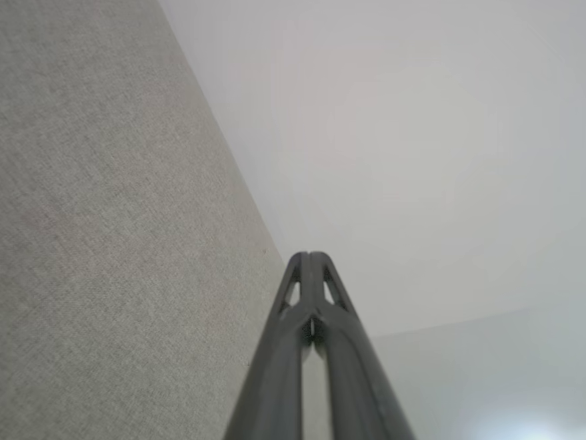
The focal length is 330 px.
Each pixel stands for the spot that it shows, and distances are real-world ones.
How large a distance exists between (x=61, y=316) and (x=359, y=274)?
2.205ft

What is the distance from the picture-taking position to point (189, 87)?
36.6cm

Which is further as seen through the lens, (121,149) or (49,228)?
(121,149)

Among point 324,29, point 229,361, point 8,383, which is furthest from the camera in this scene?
point 324,29

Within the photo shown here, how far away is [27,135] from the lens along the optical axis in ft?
0.57

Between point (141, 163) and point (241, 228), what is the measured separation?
0.16m

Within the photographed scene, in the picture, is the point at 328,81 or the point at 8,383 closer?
the point at 8,383

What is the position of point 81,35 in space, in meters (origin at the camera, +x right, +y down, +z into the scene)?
(-0.146, -0.128, 0.227)

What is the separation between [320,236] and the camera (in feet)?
2.38

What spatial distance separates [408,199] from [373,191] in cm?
7.4

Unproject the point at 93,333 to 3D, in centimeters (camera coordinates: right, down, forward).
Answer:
(-10.7, 6.1, 18.2)

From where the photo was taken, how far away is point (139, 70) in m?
0.28

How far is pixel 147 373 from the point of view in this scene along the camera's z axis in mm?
207

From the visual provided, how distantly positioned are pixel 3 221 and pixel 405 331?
900 mm

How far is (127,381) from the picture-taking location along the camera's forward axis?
194mm

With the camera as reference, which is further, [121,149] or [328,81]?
[328,81]

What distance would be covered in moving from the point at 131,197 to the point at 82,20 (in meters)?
0.13

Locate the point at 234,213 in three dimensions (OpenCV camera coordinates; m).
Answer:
(-0.066, -0.008, 0.379)

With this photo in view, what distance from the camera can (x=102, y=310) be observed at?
0.19m

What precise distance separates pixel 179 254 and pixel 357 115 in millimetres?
419

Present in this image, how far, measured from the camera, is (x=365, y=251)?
73.5 centimetres

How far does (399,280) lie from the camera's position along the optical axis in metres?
0.78

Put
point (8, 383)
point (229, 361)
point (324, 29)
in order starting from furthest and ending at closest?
point (324, 29)
point (229, 361)
point (8, 383)
